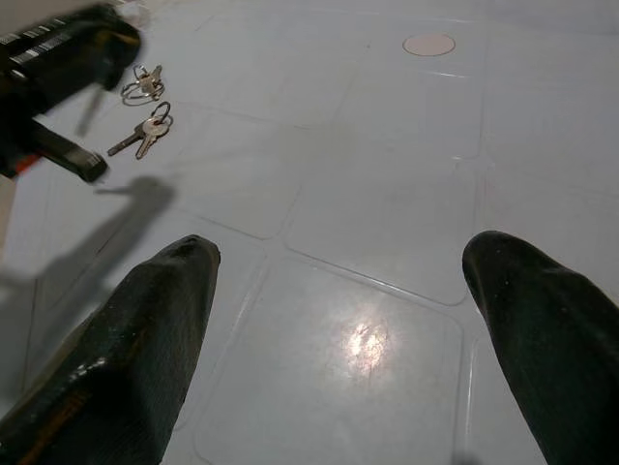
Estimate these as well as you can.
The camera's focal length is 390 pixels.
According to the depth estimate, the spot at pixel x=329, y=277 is 8.5 inches from the camera.
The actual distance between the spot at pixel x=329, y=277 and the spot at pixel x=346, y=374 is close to 2.1 inches.
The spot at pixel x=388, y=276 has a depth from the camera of 8.4 inches.
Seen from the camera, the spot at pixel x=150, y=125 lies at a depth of 13.1 inches.
